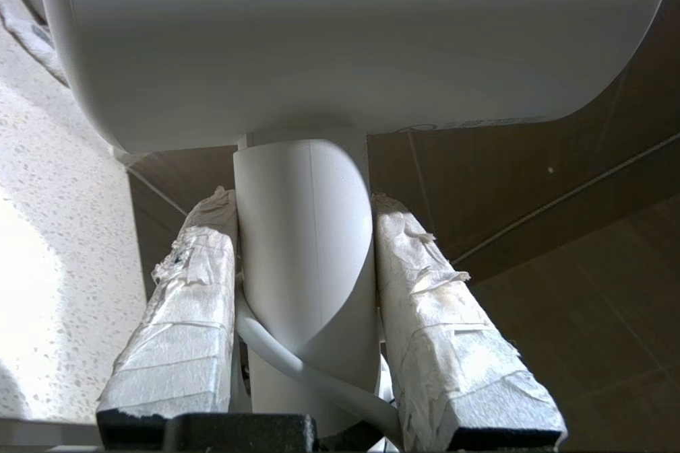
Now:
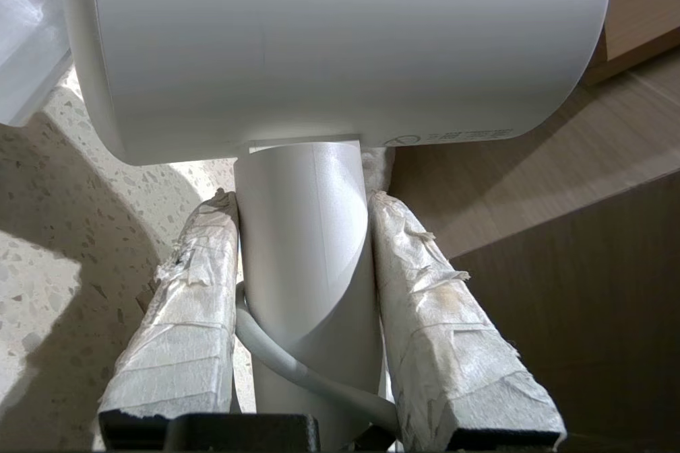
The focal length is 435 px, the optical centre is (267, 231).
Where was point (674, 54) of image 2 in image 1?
out of view
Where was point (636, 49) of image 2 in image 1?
out of view
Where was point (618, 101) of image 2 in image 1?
out of view
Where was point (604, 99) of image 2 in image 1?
out of view
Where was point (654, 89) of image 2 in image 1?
out of view
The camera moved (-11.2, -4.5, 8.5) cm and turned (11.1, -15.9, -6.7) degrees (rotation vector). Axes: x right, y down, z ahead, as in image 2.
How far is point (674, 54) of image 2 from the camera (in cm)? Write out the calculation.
Same point in image 1: out of view, so can't triangulate
Estimated depth: about 37.1 cm
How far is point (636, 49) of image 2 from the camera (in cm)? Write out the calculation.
Same point in image 1: out of view, so can't triangulate
Estimated depth: about 36.9 cm
